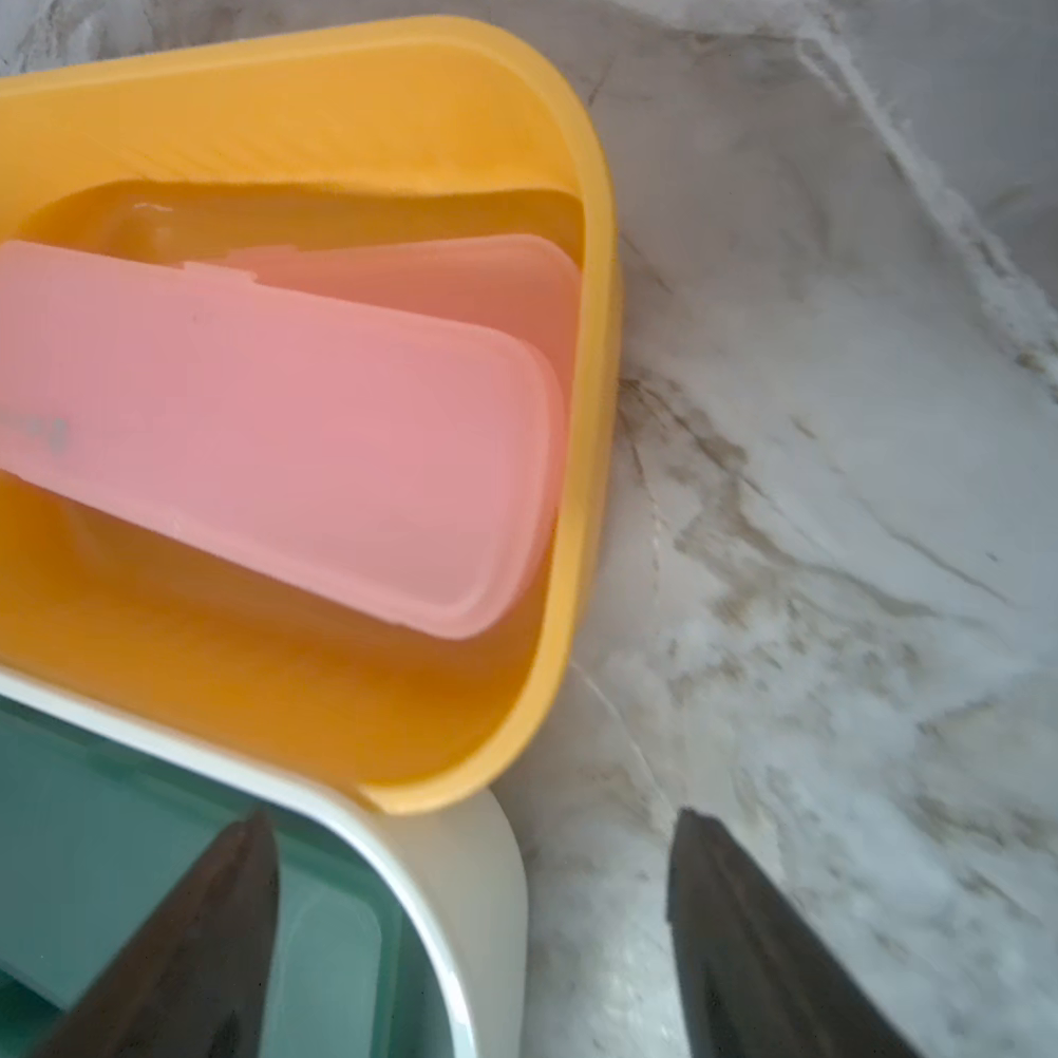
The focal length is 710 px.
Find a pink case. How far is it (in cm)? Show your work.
Position in the image: (333, 440)
Edges: (230, 558), (290, 289)
Size in pixels = sqrt((290 - 230)^2 + (558 - 289)^2) = 276 px
Actual size: about 7.3 cm
Depth = focal length * actual size / size in pixels = 710 * 7.3 / 276 = 18.8 cm
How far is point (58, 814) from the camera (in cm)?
20.9
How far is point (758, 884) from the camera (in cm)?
7.9
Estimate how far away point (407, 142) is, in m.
0.189
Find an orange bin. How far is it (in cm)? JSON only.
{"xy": [381, 132], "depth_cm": 18.8}
